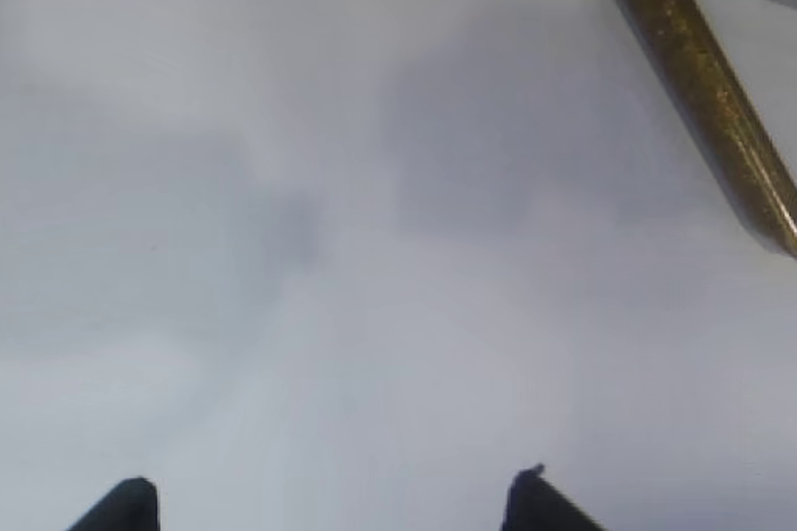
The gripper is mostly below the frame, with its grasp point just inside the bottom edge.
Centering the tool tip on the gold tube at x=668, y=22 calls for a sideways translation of 9.0 cm to the right.
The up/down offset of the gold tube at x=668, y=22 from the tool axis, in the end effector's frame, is 7.5 cm up.
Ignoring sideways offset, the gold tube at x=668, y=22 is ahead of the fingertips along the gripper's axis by 12.1 cm.
